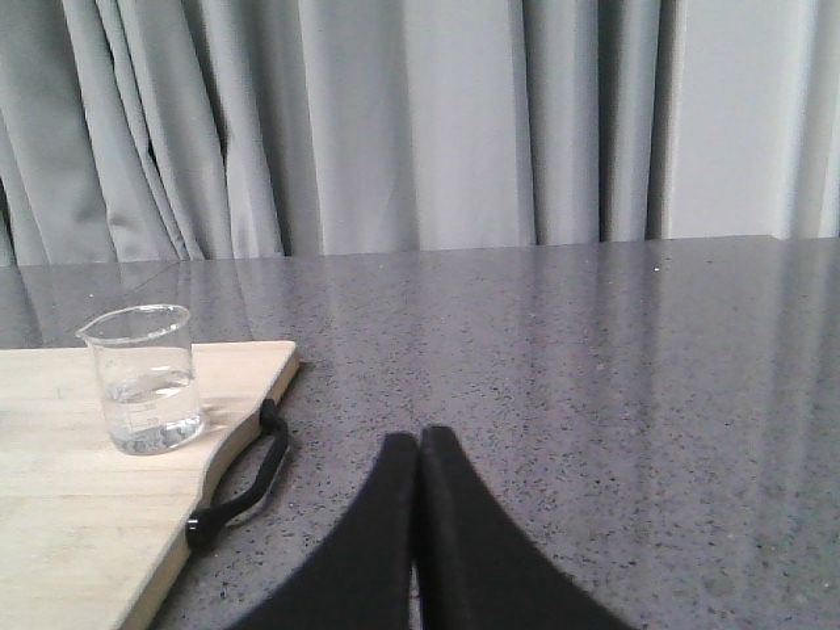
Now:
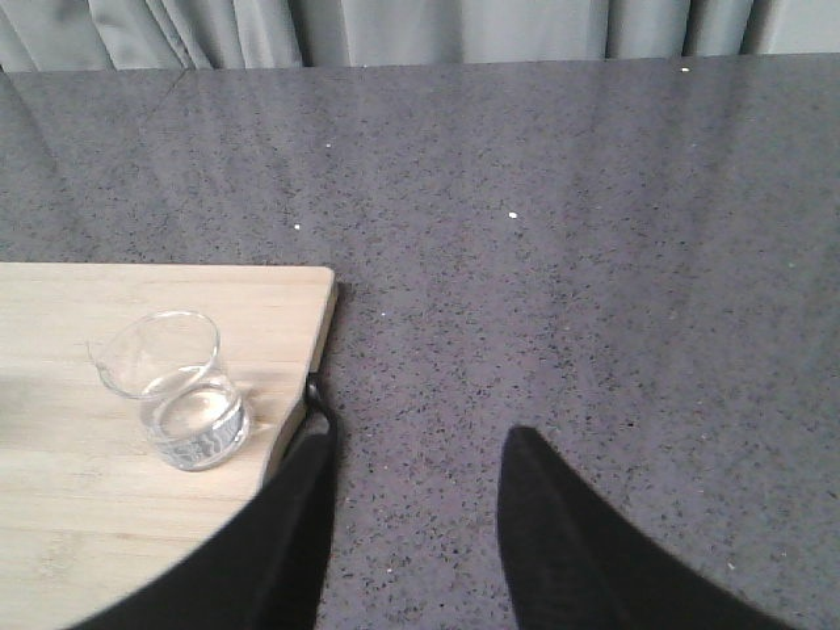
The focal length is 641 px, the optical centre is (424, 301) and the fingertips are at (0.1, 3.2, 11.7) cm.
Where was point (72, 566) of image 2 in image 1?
[10, 517]
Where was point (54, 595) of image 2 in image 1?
out of view
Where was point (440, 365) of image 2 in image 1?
[390, 403]
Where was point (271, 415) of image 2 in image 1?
[226, 420]
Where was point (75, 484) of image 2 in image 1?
[25, 469]
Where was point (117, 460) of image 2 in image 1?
[71, 452]
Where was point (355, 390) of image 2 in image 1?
[308, 421]
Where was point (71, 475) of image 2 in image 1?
[23, 464]
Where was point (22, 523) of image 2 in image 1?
out of view
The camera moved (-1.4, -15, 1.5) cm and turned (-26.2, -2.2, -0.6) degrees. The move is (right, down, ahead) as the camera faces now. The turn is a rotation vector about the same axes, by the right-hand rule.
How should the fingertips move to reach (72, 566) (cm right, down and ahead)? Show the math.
Match in image 1: (10, 517)
Lens distortion: small
Corrected for the turn = (10, 517) rotated by (26.2, 2.2, 0.6) degrees = (60, 210)
Parallax in y = 210 − 566 = -356 px
Pixels from centre = 210 − 301 = -91 px
Depth = (focal length × move down − pixels from centre × move ahead) / parallax = (641 × (-15) − (-91) × 1.5) / (-356) = (-9615 − (-136.5)) / (-356) = -9478.5 / (-356) = 26.6 cm
Right of the camera ≈ -14.4 cm
Down from the camera ≈ 10.9 cm
From the fingertips = (right, down, depth) − fingertips = (-14.4, 10.9, 26.6) − (0.1, 3.2, 11.7) = (-14.5, 7.7, 14.9) cm
Between the fingers? no
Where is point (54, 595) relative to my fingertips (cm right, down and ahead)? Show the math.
Match in image 1: out of view, so can't triangulate
Depth ≈ 26.0 cm
Right of the camera ≈ -14.9 cm
Down from the camera ≈ 11.8 cm
From the fingertips = (right, down, depth) − fingertips = (-14.9, 11.8, 26.0) − (0.1, 3.2, 11.7) = (-15.0, 8.6, 14.3) cm
Between the fingers? no
